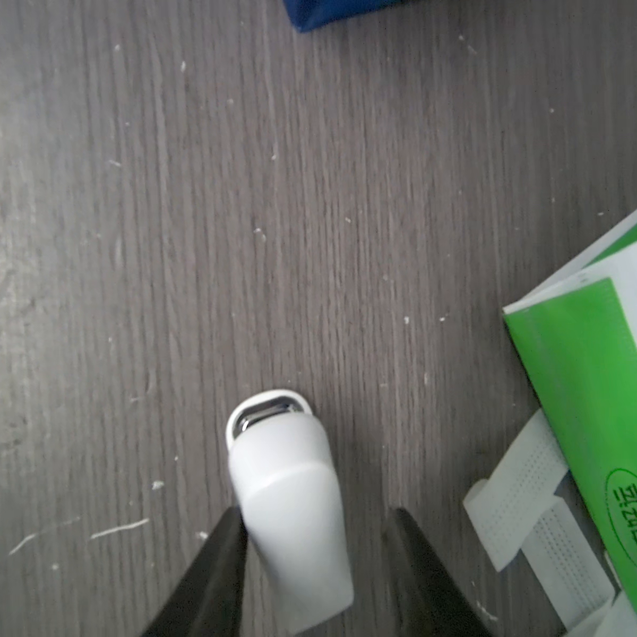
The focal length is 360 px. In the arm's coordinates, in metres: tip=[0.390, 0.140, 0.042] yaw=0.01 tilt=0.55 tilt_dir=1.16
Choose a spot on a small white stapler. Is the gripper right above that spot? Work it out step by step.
Small white stapler: at (289, 497)
Where the gripper would land: (329, 524)
Gap right in the image ≈ -0.013 m
Gap up in the image ≈ 0.014 m
Image right, in the arm's axes = (cos(yaw), sin(yaw)) = (cos(0.01), sin(0.01)) = (1.000, 0.010)
Image up, in the arm's axes = (-sin(yaw), cos(yaw)) = (-0.010, 1.000)
Move = gap right × image right + gap up × image up = -0.013 × (1.000, 0.010) + 0.014 × (-0.010, 1.000) = (-0.013, 0.014) m
Goal = tip + move = (0.390, 0.140) + (-0.013, 0.014) = (0.377, 0.154) m
Distance to move = √((-0.013)² + 0.014²) = 0.019 m
Lined up (within 0.02 m)? 0.019 < 0.02, so yes
